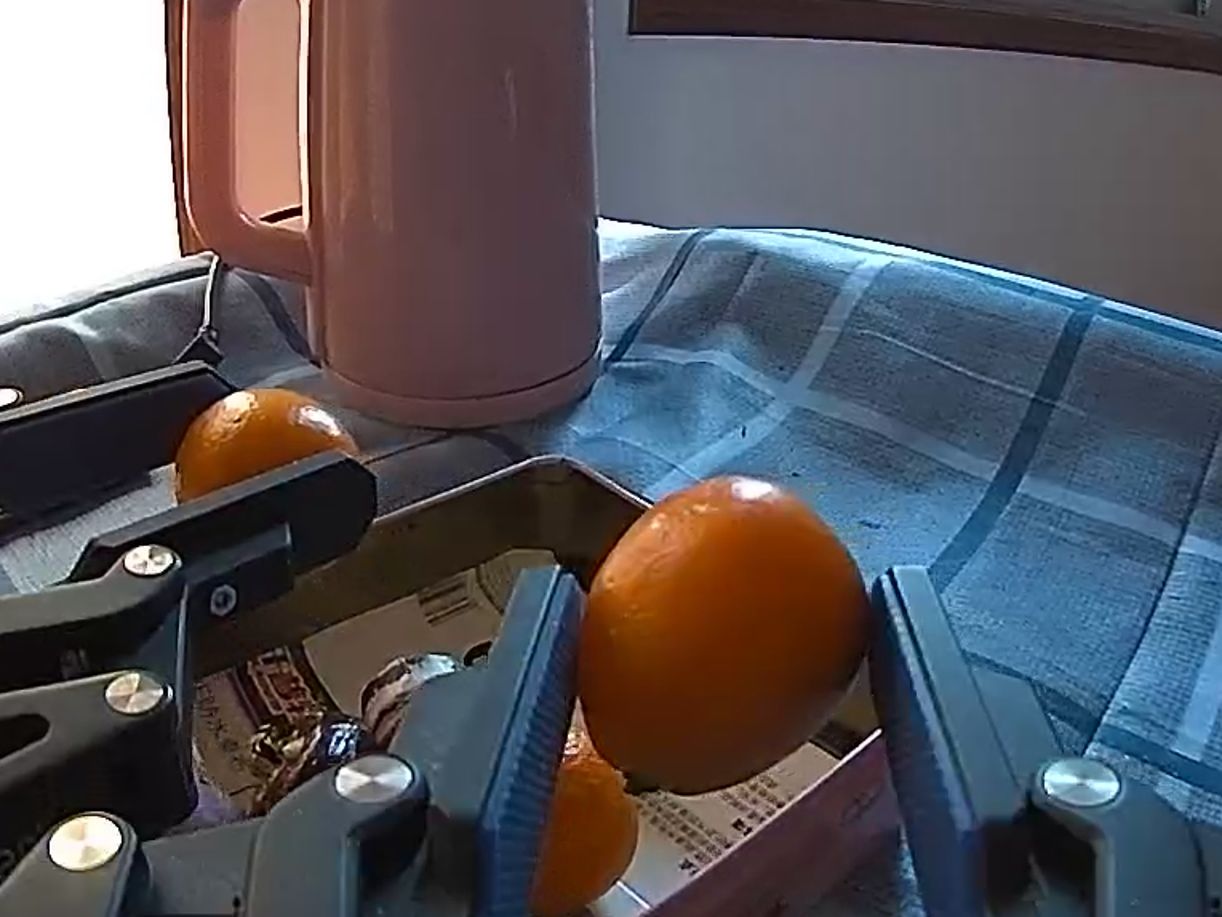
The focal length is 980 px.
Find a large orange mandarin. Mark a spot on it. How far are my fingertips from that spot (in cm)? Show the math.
Where the fingertips would meet: at (724, 609), depth ~ 12.9 cm
Large orange mandarin: at (726, 612), depth ~ 10.9 cm
Ahead = object depth - fingertip depth = 10.9 - 12.9 = -2.0 cm
Right of the fingertips ~ 0.0 cm
Down from the fingertips ~ -0.6 cm
Straight-line distance = sqrt(ahead**2 + right**2 + down**2) = sqrt((-2.0)**2 + 0.0**2 + (-0.6)**2) = 2.1 cm
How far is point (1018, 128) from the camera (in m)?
1.444
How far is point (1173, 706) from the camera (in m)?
0.271
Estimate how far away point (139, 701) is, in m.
0.091
